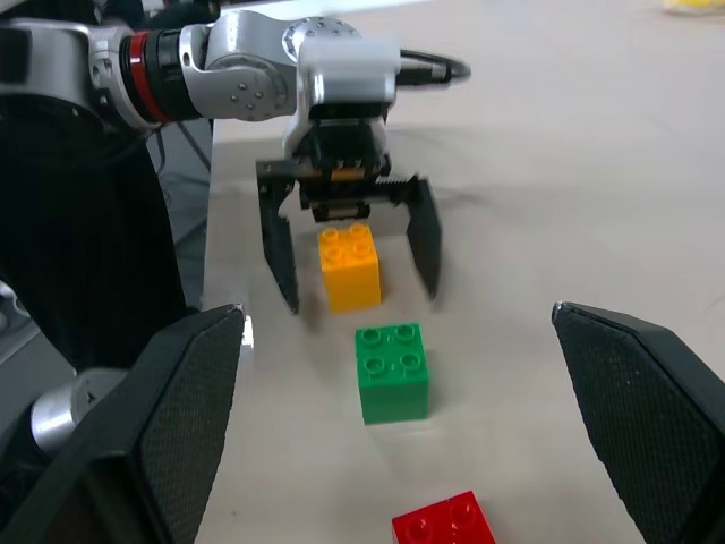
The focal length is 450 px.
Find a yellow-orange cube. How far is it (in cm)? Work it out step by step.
Pixel: (349, 266)
Endpoints: (343, 227), (357, 309)
Size in the image = sqrt((357 - 343)**2 + (309 - 227)**2) = 83 px
Physical size ~ 4.7 cm
Depth = focal length * physical size / size in the image = 450 * 4.7 / 83 = 25.5 cm
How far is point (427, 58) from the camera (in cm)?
24.8
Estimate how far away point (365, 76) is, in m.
0.208
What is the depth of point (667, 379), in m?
0.066
